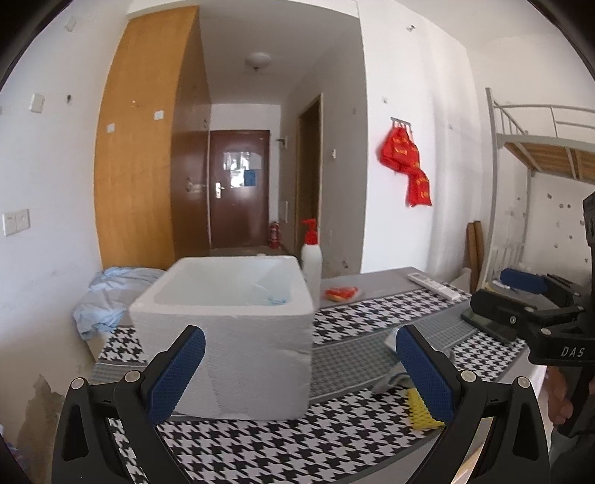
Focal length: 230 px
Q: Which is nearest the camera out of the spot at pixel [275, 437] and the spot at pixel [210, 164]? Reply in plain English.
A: The closer one is the spot at pixel [275, 437].
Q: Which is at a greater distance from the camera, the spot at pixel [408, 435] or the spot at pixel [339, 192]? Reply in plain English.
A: The farther one is the spot at pixel [339, 192].
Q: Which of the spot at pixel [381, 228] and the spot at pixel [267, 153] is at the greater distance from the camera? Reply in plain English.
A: Probably the spot at pixel [267, 153].
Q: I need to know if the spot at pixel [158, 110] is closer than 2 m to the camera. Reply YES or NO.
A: YES
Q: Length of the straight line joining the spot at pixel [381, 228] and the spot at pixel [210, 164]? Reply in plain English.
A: Close to 3.02 m.
